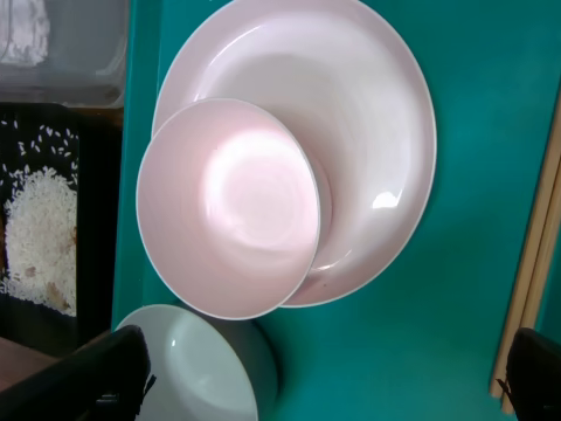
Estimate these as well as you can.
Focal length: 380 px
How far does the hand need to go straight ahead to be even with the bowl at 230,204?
6.6 inches.
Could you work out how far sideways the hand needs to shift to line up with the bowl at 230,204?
Left 2.6 inches.
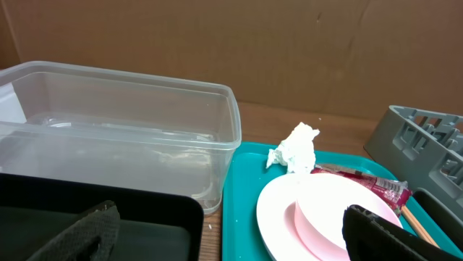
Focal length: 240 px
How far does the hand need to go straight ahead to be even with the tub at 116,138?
5.3 inches.
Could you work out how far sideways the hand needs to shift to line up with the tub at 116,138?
Left 4.5 inches.
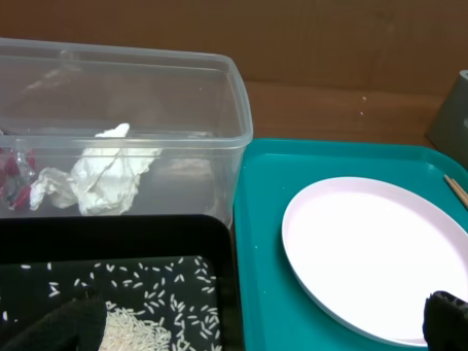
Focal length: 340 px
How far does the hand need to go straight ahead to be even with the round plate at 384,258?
7.1 inches.
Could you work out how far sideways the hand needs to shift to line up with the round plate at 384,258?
Right 4.4 inches.
